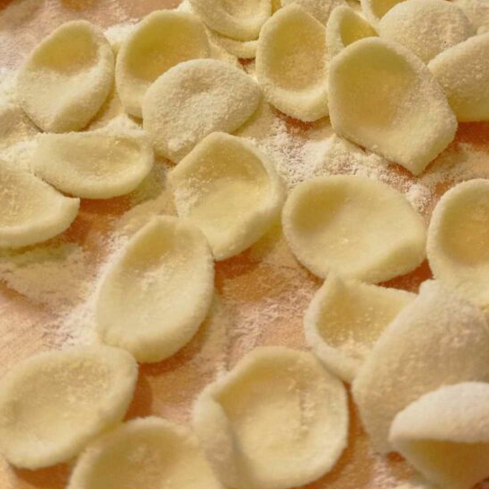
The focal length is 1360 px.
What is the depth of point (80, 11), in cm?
26.3
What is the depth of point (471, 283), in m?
0.207
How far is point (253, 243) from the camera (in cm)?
21.6
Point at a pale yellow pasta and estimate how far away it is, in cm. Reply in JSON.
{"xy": [2, 204], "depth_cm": 22.0}
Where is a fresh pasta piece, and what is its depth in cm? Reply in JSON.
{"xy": [422, 358], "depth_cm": 18.9}
